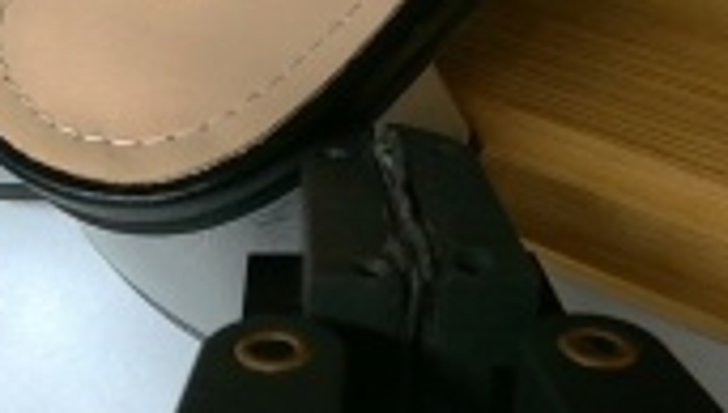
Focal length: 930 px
Range to the spot at pixel [95, 78]?
[A] 0.102 metres [B] 0.201 metres

A

What is the distance between the camera and the spot at pixel [593, 53]?
[A] 0.317 metres [B] 0.154 metres

B

How far away from the viewer does the spot at pixel [78, 287] sit?
[A] 0.323 metres [B] 0.229 metres [C] 0.163 metres

C

Do you think the spot at pixel [627, 108] or the spot at pixel [232, 334] is closer to the camera?
[A] the spot at pixel [627, 108] [B] the spot at pixel [232, 334]

B

How far away does the spot at pixel [555, 74] sit from the point where this was shot?
[A] 0.356 metres [B] 0.234 metres [C] 0.154 metres

C

What is the true 3D distance from the spot at pixel [278, 146] to the spot at pixel [555, 74]?
[A] 0.022 metres [B] 0.033 metres [C] 0.080 metres [D] 0.052 metres

C

Tell me the distance between the camera and the spot at pixel [278, 146].
[A] 0.085 metres [B] 0.046 metres

A

Could you work out the distance between the spot at pixel [95, 78] and the spot at pixel [627, 108]?
[A] 0.051 metres [B] 0.086 metres

B

